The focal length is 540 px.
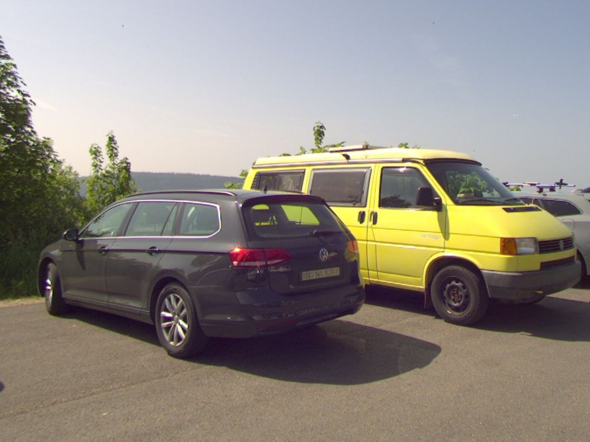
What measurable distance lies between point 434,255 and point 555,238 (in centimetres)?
130

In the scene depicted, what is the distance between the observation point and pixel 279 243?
454 cm

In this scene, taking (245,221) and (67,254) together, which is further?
(67,254)

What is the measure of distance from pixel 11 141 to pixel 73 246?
17.3 ft

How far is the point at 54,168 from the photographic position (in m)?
12.9

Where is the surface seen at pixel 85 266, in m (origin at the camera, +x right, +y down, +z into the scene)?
(-2.34, 0.48, 6.10)

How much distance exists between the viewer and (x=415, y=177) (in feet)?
21.5

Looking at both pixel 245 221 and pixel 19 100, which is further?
pixel 19 100

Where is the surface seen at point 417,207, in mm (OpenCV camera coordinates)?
(1432, -154, 6344)

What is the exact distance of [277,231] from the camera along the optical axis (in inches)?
180

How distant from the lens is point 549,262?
588cm

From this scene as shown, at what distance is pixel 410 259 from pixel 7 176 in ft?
28.4

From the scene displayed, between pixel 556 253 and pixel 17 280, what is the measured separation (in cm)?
791

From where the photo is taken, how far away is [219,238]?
4.64m

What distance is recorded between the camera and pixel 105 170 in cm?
1519

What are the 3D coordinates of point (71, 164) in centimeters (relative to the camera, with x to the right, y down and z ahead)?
(-573, -139, 1378)

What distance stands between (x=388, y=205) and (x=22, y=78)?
8.30 meters

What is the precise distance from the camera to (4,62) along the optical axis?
1079 cm

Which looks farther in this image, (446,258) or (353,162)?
(353,162)

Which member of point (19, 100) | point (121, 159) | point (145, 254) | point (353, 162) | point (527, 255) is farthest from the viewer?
point (121, 159)

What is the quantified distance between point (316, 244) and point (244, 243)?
2.07 feet

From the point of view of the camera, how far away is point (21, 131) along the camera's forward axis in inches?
427

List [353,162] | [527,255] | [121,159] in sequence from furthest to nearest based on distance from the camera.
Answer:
[121,159]
[353,162]
[527,255]
